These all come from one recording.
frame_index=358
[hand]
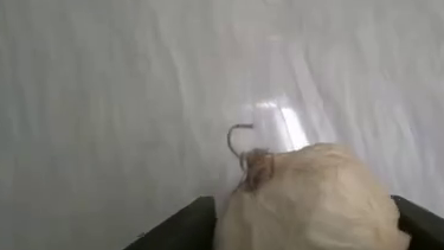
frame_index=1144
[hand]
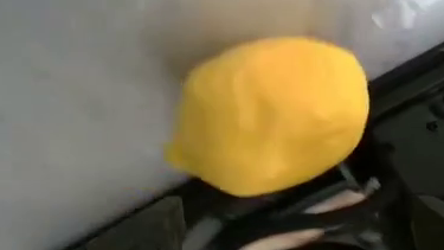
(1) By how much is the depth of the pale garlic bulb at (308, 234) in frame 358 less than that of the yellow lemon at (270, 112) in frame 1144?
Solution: 0.037 meters.
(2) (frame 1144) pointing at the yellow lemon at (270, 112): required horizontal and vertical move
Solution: Left: 0.008 meters and up: 0.025 meters.
